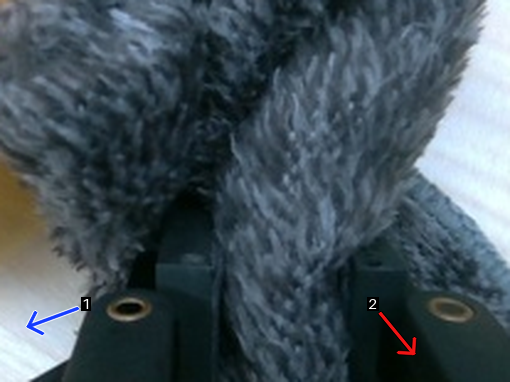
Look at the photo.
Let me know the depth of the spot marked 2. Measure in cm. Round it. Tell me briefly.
Maybe 7 cm.

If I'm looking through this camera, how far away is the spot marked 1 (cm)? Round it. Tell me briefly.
12 cm.

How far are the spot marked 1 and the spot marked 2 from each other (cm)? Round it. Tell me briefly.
Best guess: 9 cm.

